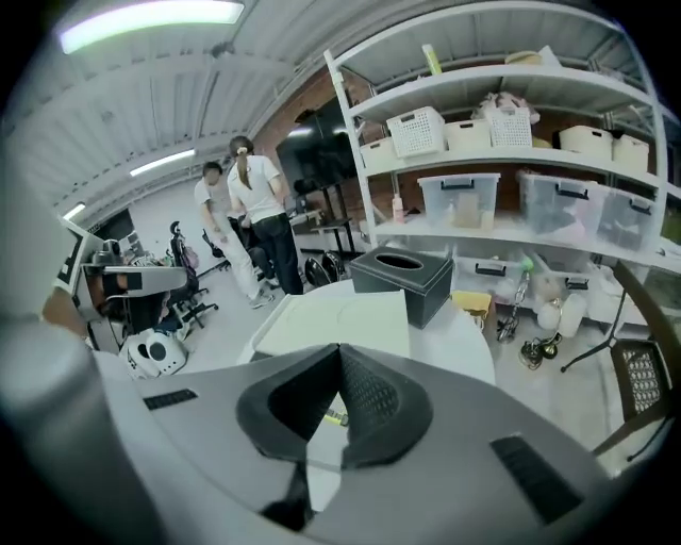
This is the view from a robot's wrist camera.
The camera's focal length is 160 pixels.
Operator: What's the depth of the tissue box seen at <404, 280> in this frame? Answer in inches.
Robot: The distance between the lens and the tissue box seen at <404, 280> is 10.5 in.
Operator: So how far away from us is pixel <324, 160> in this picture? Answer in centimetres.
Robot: The estimated depth of pixel <324, 160> from the camera is 134.1 cm.
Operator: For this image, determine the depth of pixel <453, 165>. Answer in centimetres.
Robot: From the viewpoint of this photo, pixel <453, 165> is 105.4 cm away.
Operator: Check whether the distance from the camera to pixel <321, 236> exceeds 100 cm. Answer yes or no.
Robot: yes
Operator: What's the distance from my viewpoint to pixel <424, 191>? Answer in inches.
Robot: Pixel <424, 191> lies at roughly 31.0 in from the camera.
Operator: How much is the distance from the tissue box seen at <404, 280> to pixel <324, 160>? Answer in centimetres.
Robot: The straight-line distance between the tissue box seen at <404, 280> and pixel <324, 160> is 153.5 cm.
